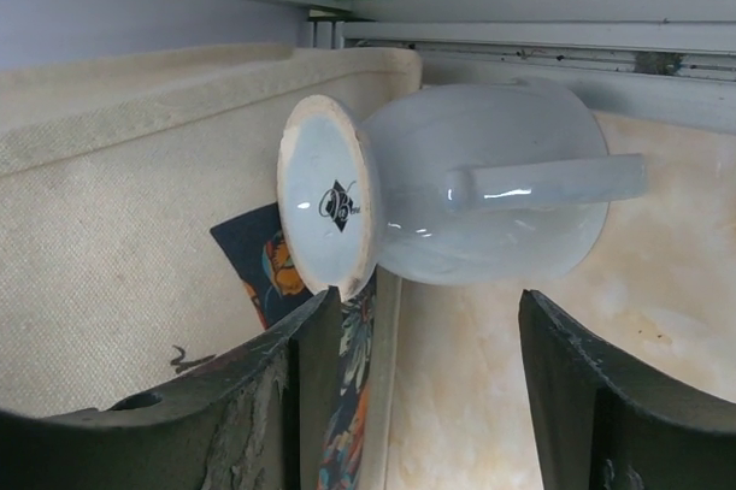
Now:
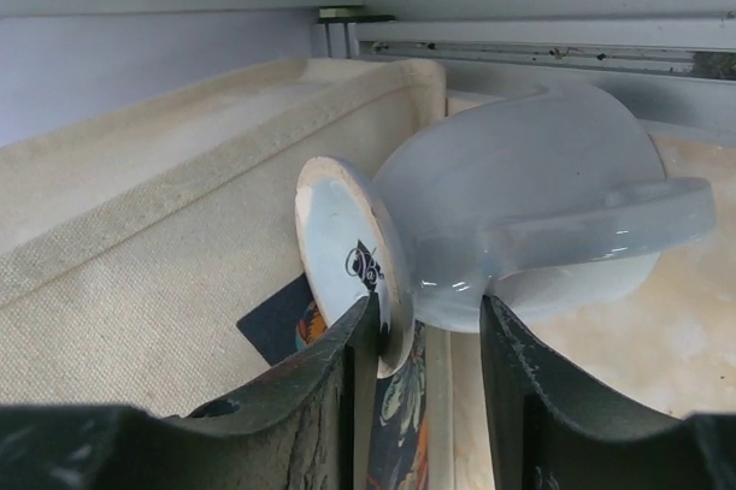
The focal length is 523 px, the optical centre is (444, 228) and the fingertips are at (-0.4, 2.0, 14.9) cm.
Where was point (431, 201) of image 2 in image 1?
[408, 146]
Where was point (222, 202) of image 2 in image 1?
[208, 130]
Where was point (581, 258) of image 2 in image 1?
[533, 203]
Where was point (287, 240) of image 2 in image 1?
[265, 170]
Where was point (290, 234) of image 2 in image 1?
[269, 166]
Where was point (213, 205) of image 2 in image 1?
[200, 131]
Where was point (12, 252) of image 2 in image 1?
[7, 132]
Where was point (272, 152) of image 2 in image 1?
[260, 97]
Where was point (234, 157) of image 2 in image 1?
[224, 93]
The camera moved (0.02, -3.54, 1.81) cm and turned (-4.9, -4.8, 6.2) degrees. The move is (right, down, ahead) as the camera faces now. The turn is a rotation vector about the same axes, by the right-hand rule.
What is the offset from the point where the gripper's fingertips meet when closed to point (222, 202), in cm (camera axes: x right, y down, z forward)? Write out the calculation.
Same point in image 1: (208, 130)
Lens distortion: small
Corrected for the turn = (208, 130) rotated by (4.9, 4.8, -6.2) degrees = (244, 111)
Shift in y = 111 - 202 = -91 px
Pixels from centre = 111 - 228 = -117 px
Depth = (focal length × move down - pixels from centre × move ahead) / shift = (523 × (-3.54) - (-117) × 1.81) / (-91) = (-1851.42 - (-211.77)) / (-91) = -1639.65 / (-91) = 18.0 cm
Right of the camera = (x - centre x) × depth / focal length = (222 - 444) × 18.0 / 523 = -7.6 cm
Down from the camera = (y - centre y) × depth / focal length = (202 - 228) × 18.0 / 523 = -0.9 cm
From the fingertips = (right, down, depth) - fingertips = (-7.6, -0.9, 18.0) - (-0.4, 2.0, 14.9) = (-7.2, -2.9, 3.1) cm
Between the fingers? no
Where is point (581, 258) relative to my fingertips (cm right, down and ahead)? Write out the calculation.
Same point in image 1: (533, 203)
Lens distortion: small
Corrected for the turn = (533, 203) rotated by (4.9, 4.8, -6.2) degrees = (574, 145)
Shift in y = 145 - 258 = -113 px
Pixels from centre = 145 - 228 = -83 px
Depth = (focal length × move down - pixels from centre × move ahead) / shift = (523 × (-3.54) - (-83) × 1.81) / (-113) = (-1851.42 - (-150.23)) / (-113) = -1701.19 / (-113) = 15.1 cm
Right of the camera = (x - centre x) × depth / focal length = (581 - 444) × 15.1 / 523 = 4.0 cm
Down from the camera = (y - centre y) × depth / focal length = (258 - 228) × 15.1 / 523 = 0.9 cm
From the fingertips = (right, down, depth) - fingertips = (4.0, 0.9, 15.1) - (-0.4, 2.0, 14.9) = (4.4, -1.1, 0.2) cm
Between the fingers? maybe
